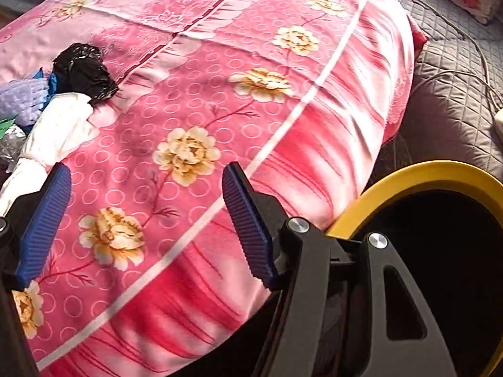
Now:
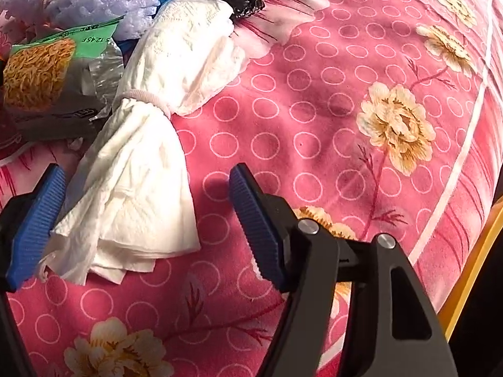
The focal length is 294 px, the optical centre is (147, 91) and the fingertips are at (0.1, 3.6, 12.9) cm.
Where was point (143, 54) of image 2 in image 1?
[31, 133]
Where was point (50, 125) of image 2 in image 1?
out of view
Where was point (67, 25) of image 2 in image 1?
out of view
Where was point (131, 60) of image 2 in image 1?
[28, 137]
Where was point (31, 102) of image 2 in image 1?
out of view
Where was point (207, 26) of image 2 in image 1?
[69, 112]
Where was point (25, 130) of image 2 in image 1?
out of view
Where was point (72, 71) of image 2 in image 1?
out of view
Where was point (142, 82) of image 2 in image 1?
[29, 149]
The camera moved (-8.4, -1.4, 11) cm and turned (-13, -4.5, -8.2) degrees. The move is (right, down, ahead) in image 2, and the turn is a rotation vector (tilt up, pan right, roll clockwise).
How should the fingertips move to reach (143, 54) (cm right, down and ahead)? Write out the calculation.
Match in image 1: (31, 133)
Lens distortion: too large to triangulate
Depth by eye ~ 14.9 cm
Right of the camera = (x - centre x) * depth / focal length = (143 - 147) * 14.9 / 294 = -0.2 cm
Down from the camera = (y - centre y) * depth / focal length = (54 - 91) * 14.9 / 294 = -1.9 cm
From the fingertips = (right, down, depth) - fingertips = (-0.2, -1.9, 14.9) - (0.1, 3.6, 12.9) = (-0.3, -5.5, 2.0) cm
Between the fingers? no
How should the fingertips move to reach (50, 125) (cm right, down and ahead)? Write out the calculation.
Match in image 1: out of view, so can't triangulate
Depth by eye ~ 14.7 cm
Right of the camera ~ -5.1 cm
Down from the camera ~ 1.8 cm
From the fingertips = (right, down, depth) - fingertips = (-5.1, 1.8, 14.7) - (0.1, 3.6, 12.9) = (-5.2, -1.8, 1.8) cm
Between the fingers? no
